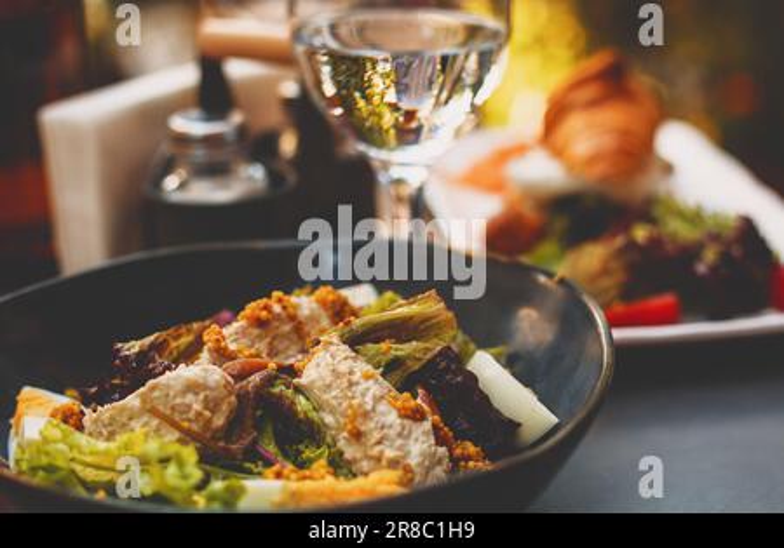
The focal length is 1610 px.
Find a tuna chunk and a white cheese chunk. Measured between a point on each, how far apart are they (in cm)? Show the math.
Tuna chunk: at (276, 327), depth ~ 50.1 cm
White cheese chunk: at (513, 399), depth ~ 48.7 cm
Offset across the image ~ 7.6 cm
Depth offset = 50.1 - 48.7 = 1.4 cm
Total distance = sqrt(offset across the image**2 + depth offset**2) = sqrt(7.6**2 + 1.4**2) = 7.7 cm
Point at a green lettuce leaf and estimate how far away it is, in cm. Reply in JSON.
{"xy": [103, 474], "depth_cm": 44.9}
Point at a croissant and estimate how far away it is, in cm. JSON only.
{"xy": [603, 122], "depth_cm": 82.8}
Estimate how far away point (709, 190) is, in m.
0.81
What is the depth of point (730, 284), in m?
0.65
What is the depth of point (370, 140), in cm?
59.1
